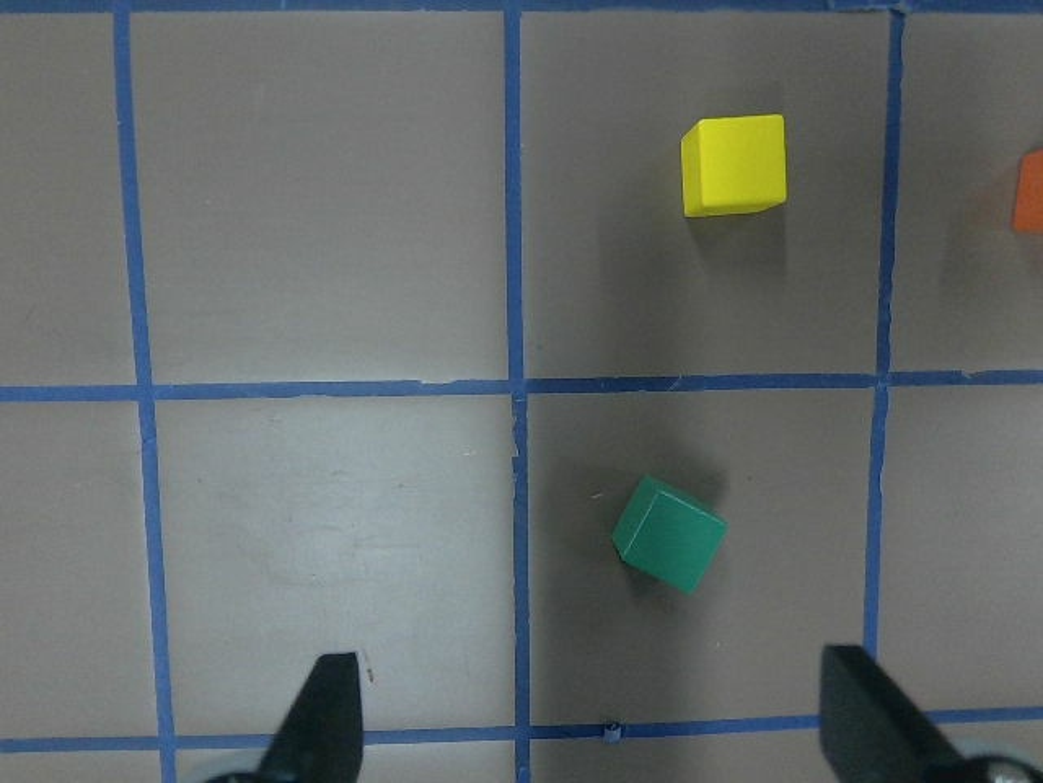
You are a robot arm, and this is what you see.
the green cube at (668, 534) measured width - 6.0 cm
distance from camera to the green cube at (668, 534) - 45.6 cm
